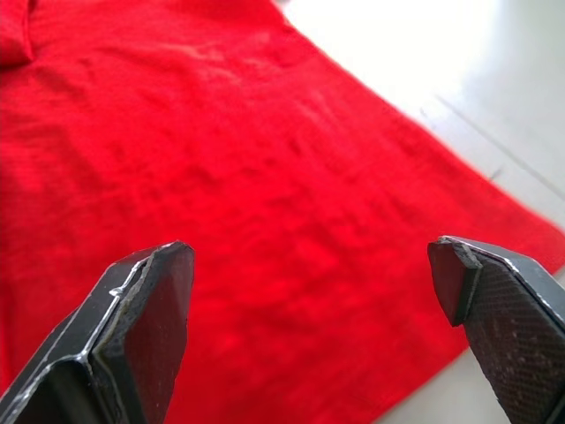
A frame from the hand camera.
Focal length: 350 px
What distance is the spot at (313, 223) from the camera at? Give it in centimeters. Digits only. 15.8
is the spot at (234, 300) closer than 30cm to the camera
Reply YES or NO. YES
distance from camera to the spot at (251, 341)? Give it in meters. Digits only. 0.127
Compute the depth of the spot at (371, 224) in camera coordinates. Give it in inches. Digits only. 6.1
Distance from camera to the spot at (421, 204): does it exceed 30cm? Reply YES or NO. NO
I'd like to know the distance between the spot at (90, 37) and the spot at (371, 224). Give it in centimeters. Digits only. 23.9
